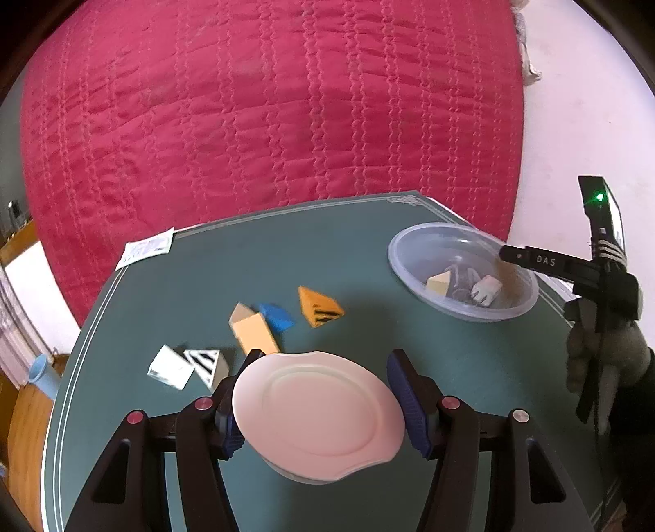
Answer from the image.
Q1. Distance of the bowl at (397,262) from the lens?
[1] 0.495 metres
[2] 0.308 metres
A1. [2]

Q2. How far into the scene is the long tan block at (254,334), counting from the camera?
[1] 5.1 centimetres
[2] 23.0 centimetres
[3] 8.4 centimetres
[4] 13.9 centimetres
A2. [2]

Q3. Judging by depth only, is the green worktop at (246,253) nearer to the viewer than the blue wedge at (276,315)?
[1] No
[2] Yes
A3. [1]

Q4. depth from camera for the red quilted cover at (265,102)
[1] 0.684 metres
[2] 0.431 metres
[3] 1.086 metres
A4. [2]

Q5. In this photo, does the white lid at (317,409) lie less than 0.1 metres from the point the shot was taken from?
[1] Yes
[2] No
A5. [1]

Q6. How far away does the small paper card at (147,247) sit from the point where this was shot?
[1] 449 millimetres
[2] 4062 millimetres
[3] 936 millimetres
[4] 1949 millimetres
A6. [1]

